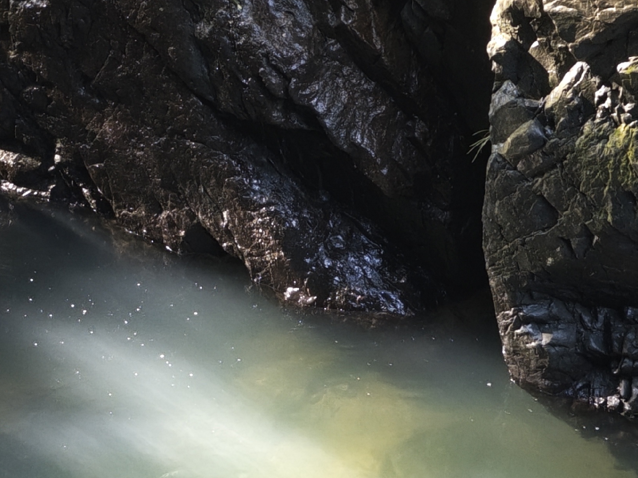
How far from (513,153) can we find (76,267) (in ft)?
17.3

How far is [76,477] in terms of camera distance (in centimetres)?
767

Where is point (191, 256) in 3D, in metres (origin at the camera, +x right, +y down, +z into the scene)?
(-1.41, 0.20, 11.55)

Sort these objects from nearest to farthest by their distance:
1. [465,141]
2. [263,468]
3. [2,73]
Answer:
[263,468] → [465,141] → [2,73]

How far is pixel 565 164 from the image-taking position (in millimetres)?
8083

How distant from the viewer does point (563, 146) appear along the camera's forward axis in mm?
8037

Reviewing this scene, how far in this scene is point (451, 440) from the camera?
8372 mm

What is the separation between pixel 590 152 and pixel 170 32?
14.6 feet

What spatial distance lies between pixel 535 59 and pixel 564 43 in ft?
1.07

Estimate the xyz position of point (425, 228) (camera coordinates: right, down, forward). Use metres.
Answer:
(1.00, -0.08, 10.27)

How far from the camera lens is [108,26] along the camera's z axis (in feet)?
36.0

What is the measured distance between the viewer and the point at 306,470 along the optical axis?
7.90m

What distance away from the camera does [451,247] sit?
33.5 ft

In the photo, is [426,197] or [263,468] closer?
[263,468]

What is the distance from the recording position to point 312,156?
10566 mm

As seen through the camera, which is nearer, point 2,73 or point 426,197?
point 426,197

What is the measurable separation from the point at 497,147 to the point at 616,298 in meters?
1.50

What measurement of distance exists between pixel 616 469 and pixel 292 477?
7.85 ft

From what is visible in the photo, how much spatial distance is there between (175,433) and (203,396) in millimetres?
669

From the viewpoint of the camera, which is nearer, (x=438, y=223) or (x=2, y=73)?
(x=438, y=223)

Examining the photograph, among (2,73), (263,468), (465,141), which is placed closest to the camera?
(263,468)

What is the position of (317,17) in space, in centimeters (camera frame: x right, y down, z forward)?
(-4, -201, 996)

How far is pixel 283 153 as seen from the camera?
10.7m
